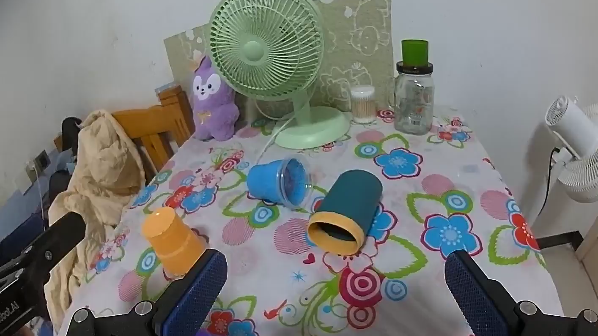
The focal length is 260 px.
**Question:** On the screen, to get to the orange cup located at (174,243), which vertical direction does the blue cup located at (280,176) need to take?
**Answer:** down

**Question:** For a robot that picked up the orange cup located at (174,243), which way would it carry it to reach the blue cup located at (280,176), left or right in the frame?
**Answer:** right

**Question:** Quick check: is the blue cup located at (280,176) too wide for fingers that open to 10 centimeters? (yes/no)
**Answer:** no

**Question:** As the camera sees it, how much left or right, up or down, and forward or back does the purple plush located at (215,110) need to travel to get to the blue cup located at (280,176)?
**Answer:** right by 21.7 centimeters, down by 16.1 centimeters and back by 21.7 centimeters

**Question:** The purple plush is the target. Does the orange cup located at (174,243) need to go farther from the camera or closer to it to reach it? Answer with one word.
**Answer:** farther

